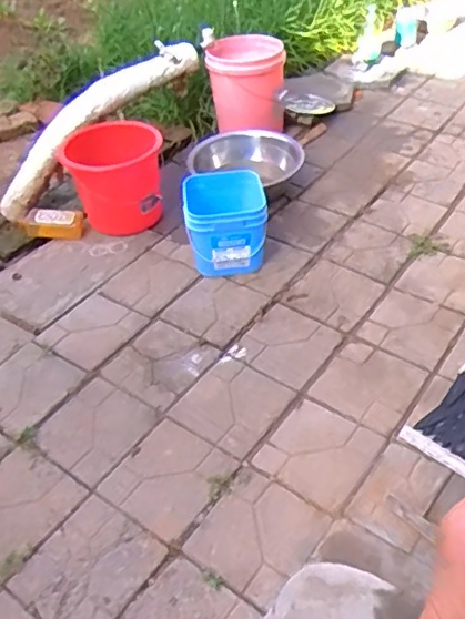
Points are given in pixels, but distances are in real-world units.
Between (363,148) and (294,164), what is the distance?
354 millimetres

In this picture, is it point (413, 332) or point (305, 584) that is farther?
point (413, 332)

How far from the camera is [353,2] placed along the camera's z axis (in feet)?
8.62

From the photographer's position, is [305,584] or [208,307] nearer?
[305,584]

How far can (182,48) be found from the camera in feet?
6.62

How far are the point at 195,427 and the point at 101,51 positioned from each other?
1872 millimetres

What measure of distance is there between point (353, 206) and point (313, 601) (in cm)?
123.2

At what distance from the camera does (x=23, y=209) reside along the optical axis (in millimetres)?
2029

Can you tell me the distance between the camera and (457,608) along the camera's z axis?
0.36m

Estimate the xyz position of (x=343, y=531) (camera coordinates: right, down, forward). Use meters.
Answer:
(0.221, 0.439, 1.248)

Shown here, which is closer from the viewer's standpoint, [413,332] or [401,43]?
[413,332]

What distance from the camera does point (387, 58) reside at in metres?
2.52

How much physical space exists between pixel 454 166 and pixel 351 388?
3.281 ft

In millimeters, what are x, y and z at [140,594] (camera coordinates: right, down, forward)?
(-168, 522, 1193)

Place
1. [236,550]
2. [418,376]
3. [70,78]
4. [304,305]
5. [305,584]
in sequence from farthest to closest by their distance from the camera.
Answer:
1. [70,78]
2. [304,305]
3. [418,376]
4. [236,550]
5. [305,584]

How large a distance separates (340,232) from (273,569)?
1022 millimetres

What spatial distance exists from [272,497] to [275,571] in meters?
0.15

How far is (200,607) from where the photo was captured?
3.816 feet

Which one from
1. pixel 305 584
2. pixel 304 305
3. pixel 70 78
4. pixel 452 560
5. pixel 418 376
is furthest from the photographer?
pixel 70 78

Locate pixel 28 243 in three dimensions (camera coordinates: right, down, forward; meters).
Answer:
(-0.616, -0.202, 1.922)

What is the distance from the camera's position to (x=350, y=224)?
1.90 m

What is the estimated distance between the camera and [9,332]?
66.16 inches

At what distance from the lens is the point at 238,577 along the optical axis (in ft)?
3.97
